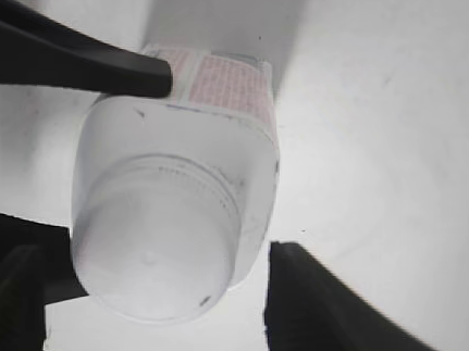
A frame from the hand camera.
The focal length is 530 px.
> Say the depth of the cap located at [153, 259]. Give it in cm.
Looks like 11.9 cm.
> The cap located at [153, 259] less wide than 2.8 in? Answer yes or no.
yes
